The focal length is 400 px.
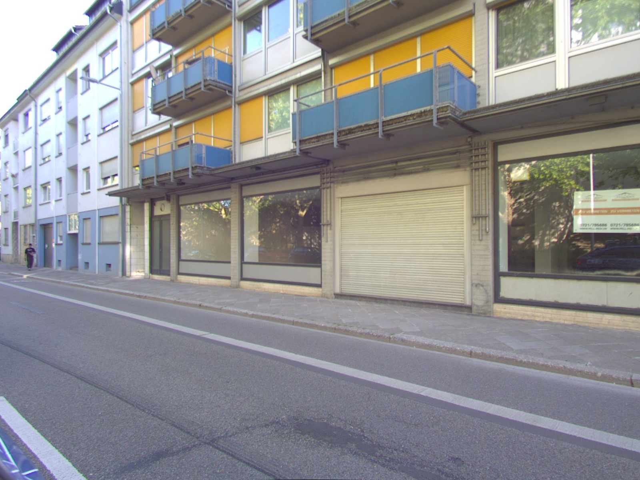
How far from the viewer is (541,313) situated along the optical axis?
736 cm

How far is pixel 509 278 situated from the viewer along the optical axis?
7694mm

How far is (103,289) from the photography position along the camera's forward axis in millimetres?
14655

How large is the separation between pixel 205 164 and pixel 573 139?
966 cm

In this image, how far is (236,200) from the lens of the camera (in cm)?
1309

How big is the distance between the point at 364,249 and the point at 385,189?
59.6 inches

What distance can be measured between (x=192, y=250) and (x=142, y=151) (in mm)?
5294

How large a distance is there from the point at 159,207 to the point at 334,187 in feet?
31.4

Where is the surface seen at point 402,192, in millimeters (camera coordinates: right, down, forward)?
(1903, -1063, 9260)

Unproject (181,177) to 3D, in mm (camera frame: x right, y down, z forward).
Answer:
(-4526, -1972, 12923)

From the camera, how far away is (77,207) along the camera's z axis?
23099 mm

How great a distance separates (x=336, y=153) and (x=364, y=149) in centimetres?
69

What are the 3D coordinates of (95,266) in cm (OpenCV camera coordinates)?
(-1200, 138, 2109)

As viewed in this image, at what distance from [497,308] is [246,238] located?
8.14m

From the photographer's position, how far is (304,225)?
2128 cm

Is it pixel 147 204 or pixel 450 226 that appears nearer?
pixel 450 226

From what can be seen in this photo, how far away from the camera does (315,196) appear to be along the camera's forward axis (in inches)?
502

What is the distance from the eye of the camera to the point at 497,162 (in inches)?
309

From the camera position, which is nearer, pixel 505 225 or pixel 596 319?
pixel 596 319

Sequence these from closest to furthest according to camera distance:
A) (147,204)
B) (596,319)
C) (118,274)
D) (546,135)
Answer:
(596,319) → (546,135) → (147,204) → (118,274)

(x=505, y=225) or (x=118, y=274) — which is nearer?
(x=505, y=225)

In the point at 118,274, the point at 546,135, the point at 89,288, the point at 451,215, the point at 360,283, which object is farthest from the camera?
the point at 118,274

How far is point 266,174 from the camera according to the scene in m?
12.1
